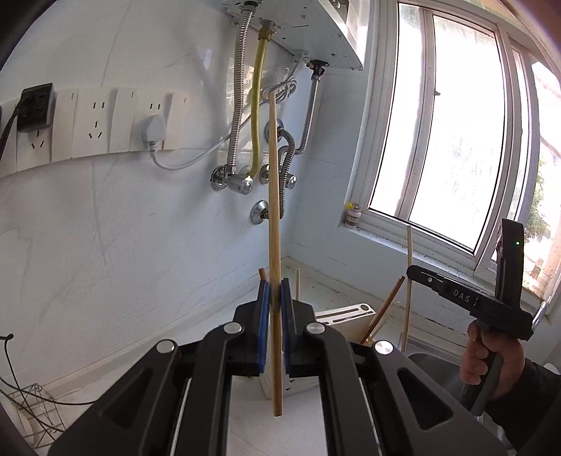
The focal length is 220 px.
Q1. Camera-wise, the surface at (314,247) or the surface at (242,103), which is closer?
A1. The surface at (242,103)

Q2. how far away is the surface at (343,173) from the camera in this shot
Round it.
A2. 61 cm

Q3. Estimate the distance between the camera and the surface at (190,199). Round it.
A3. 36 cm

